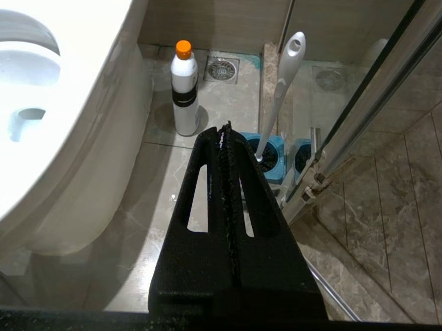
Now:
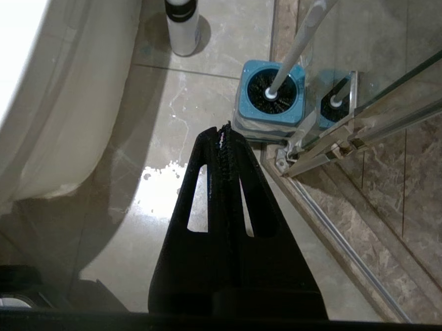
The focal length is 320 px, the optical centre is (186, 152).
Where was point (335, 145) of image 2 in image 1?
[308, 188]
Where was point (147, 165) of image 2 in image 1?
[153, 226]
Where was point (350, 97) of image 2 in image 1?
[312, 145]
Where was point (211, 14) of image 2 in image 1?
[208, 104]
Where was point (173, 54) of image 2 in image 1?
[177, 134]
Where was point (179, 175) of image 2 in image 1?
hidden
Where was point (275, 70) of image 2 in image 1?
[259, 139]
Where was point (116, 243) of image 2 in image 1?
[121, 300]
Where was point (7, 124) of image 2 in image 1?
[62, 154]
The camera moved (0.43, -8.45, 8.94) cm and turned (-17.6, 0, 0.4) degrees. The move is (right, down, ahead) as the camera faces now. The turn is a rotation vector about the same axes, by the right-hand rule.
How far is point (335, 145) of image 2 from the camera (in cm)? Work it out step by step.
Same point in image 1: (308, 188)
Lens distortion: small
Corrected for the turn = (308, 188) rotated by (17.6, 0, -0.4) degrees = (310, 88)
Disparity in y = 88 - 145 = -57 px
Pixels from centre = 88 - 152 = -64 px
Depth = (focal length × move down - pixels from centre × move ahead) / disparity = (320 × (-8.45) - (-64) × 8.94) / (-57) = (-2704 - (-572.16)) / (-57) = -2131.84 / (-57) = 37.4 cm
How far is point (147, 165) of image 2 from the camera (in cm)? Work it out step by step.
Same point in image 1: (153, 226)
Lens distortion: small
Corrected for the turn = (153, 226) rotated by (17.6, 0, -0.4) degrees = (154, 127)
Disparity in y = 127 - 165 = -38 px
Pixels from centre = 127 - 152 = -25 px
Depth = (focal length × move down - pixels from centre × move ahead) / disparity = (320 × (-8.45) - (-25) × 8.94) / (-38) = (-2704 - (-223.5)) / (-38) = -2480.5 / (-38) = 65.3 cm
